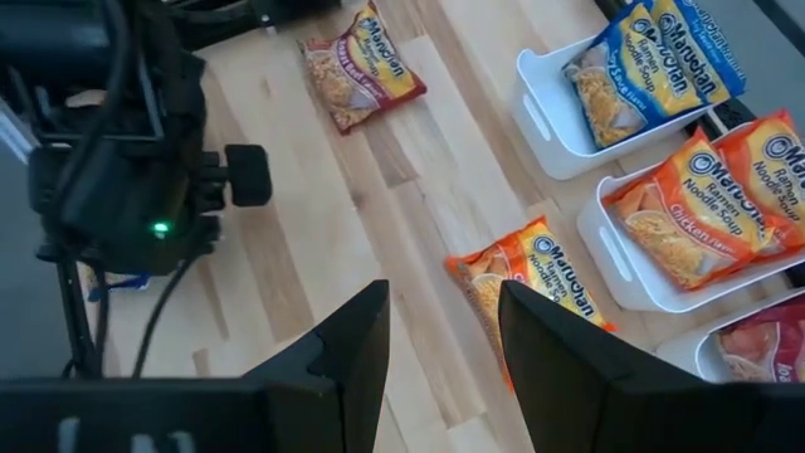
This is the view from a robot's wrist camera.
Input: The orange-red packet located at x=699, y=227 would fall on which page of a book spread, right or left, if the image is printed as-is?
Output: right
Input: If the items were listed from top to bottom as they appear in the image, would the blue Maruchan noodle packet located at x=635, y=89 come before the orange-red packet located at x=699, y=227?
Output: yes
